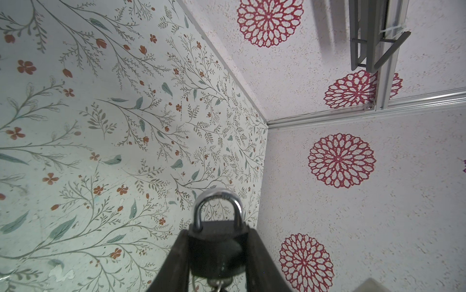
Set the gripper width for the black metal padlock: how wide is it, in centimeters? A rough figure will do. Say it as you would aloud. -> Three centimetres
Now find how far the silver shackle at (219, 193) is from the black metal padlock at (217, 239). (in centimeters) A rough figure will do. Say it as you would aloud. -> Two centimetres
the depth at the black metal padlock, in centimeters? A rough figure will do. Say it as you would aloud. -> Eight centimetres
